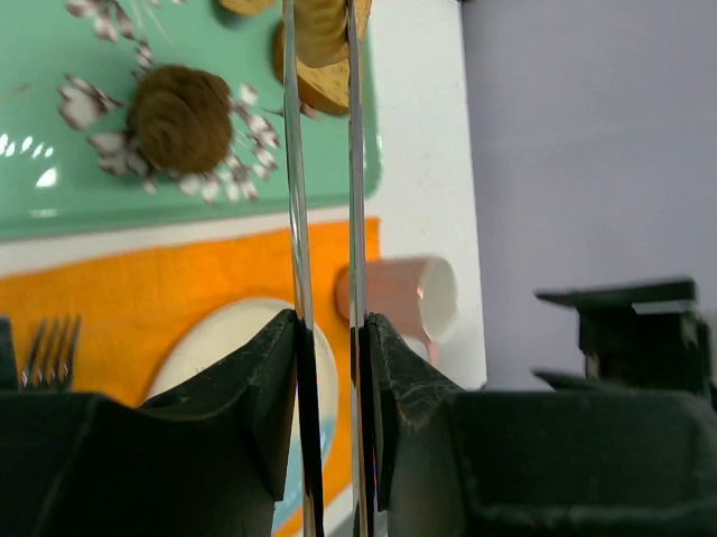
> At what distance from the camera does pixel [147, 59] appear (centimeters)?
30.5
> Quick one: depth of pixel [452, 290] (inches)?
17.4
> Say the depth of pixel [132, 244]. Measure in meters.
0.302
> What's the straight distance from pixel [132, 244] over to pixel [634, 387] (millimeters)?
424
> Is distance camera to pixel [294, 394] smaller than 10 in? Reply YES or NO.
YES.
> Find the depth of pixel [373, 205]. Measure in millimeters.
527
